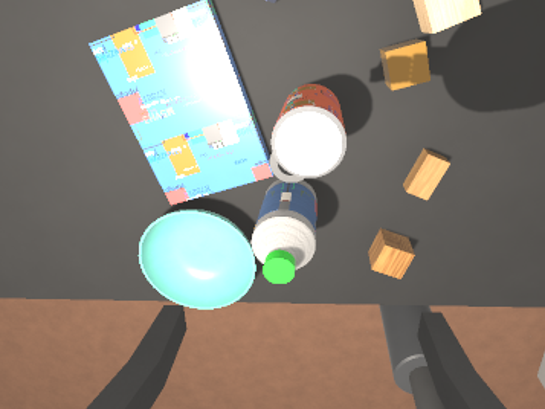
(1) Please report the distance between the lens and the book near (185, 103).
Solution: 41.9 cm
(2) camera to the spot at pixel (245, 380) distance pls
Solution: 172.3 cm
(3) Would you say the spot at pixel (504, 392) is behind the block near (405, 64), depth-wise, from the camera's view? Yes or no?
Solution: Yes
(4) How far back from the lens is the can near (310, 133)?
Solution: 31.1 cm
(5) Estimate how far from the lens the bottle near (286, 229) is.
Solution: 36.9 cm
(6) quick q: the spot at pixel (66, 267) farther from cam than the spot at pixel (141, 167)? Yes or no?
Solution: Yes
